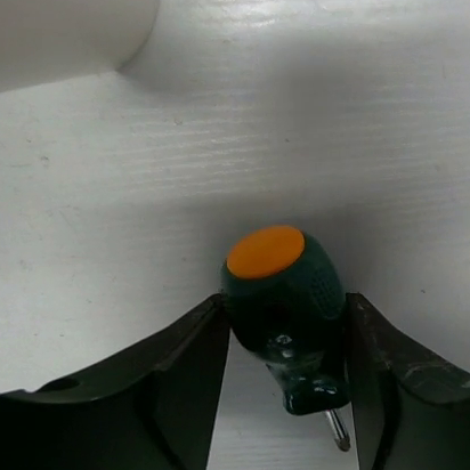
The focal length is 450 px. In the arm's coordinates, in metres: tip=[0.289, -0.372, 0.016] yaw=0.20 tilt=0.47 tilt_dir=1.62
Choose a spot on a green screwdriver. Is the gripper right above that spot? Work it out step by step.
Green screwdriver: at (282, 288)
Where the gripper would land: (284, 302)
Error right in the image: about -0.001 m
Error up in the image: about 0.020 m
Image right, in the arm's axes = (cos(yaw), sin(yaw)) = (cos(0.20), sin(0.20)) = (0.980, 0.199)
Image up, in the arm's axes = (-sin(yaw), cos(yaw)) = (-0.199, 0.980)
Move = error right * image right + error up * image up = -0.001 * (0.980, 0.199) + 0.020 * (-0.199, 0.980) = (-0.005, 0.019) m
New position = tip + move = (0.289, -0.372) + (-0.005, 0.019) = (0.284, -0.353) m
Length of the move = sqrt((-0.005)^2 + 0.019^2) = 0.01965 m
Lined up (within 0.02 m)? 0.01965 < 0.02, so yes
